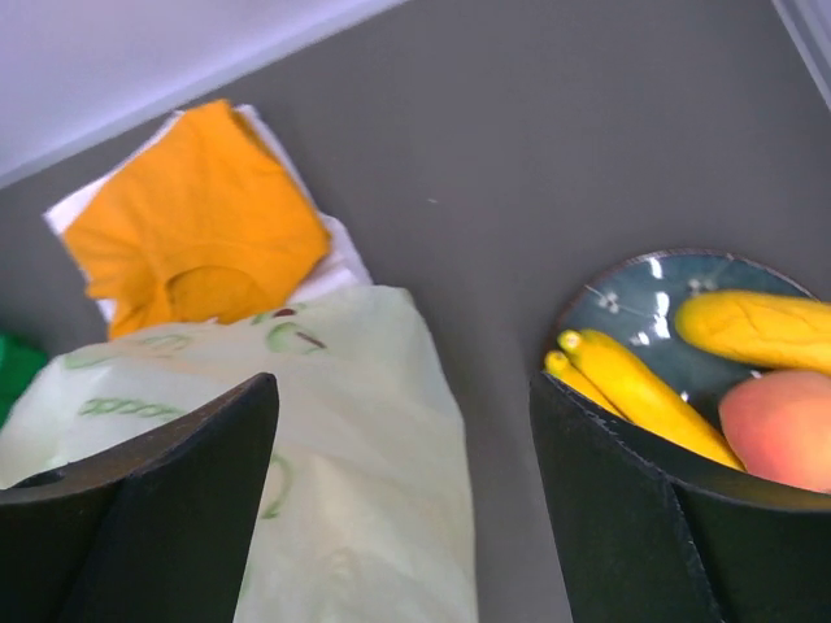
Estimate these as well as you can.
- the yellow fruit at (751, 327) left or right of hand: Right.
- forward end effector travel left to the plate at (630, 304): 18cm.
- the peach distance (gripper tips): 25cm.
